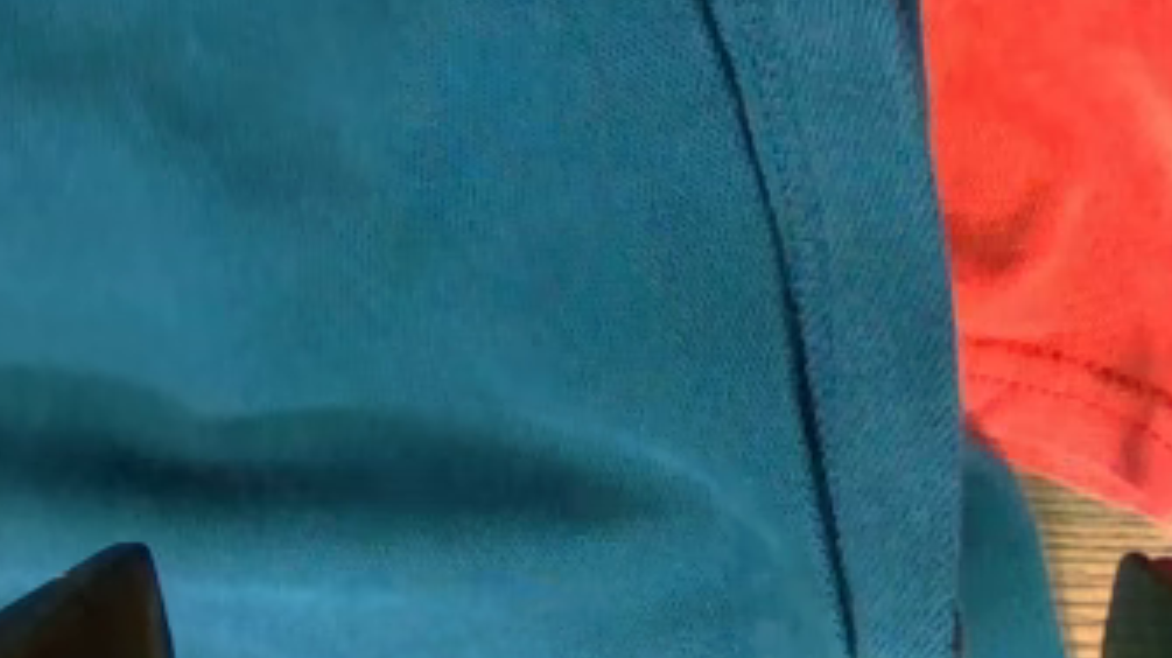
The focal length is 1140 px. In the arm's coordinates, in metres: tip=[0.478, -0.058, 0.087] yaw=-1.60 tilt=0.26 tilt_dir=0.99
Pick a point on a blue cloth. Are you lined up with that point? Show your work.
Blue cloth: at (257, 190)
Spot straight below the gripper: (765, 319)
Error right in the picture ≈ -0.088 m
Error up in the picture ≈ 0.005 m
Picture right, in the arm's axes = (cos(yaw), sin(yaw)) = (cos(-1.60), sin(-1.60)) = (-0.029, -1.000)
Picture up, in the arm's axes = (-sin(yaw), cos(yaw)) = (1.000, -0.029)
Move = error right · picture right + error up · picture up = -0.088 · (-0.029, -1.000) + 0.005 · (1.000, -0.029) = (0.008, 0.088) m
Target = tip + move = (0.478, -0.058) + (0.008, 0.088) = (0.486, 0.030) m
Distance to move = √(0.008² + 0.088²) = 0.088 m
Lined up (within 0.02 m)? 0.088 ≥ 0.02, so no
